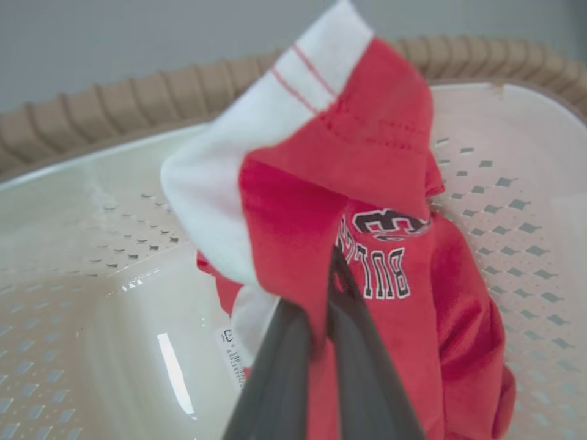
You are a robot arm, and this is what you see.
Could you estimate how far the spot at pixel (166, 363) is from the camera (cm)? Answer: 19.8 cm or so.
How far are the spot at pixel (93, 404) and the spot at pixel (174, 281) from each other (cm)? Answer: Roughly 8.4 cm in a straight line.
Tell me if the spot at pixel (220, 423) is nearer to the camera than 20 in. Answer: Yep.
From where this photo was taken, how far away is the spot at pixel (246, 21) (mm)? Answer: Its depth is about 219 mm.
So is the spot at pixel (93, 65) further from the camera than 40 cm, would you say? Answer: Nope.
